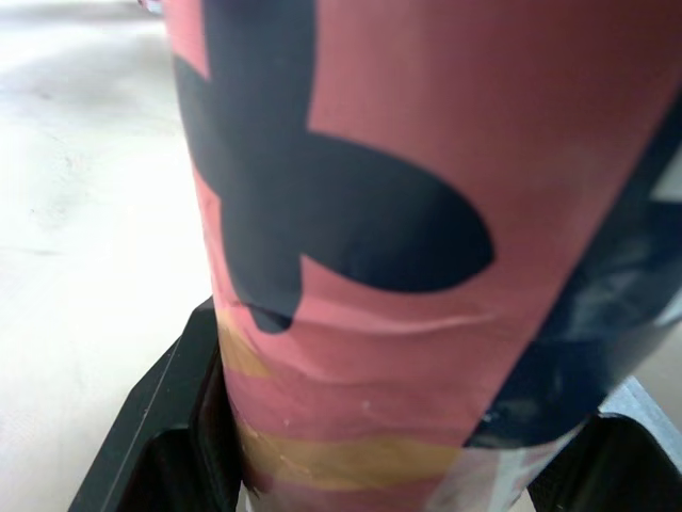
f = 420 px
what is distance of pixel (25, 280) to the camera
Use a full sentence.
The picture puts pixel (25, 280) at a depth of 11.5cm.
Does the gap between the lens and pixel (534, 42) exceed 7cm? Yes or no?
No.
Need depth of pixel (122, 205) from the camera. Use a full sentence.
The depth at pixel (122, 205) is 14.4cm.
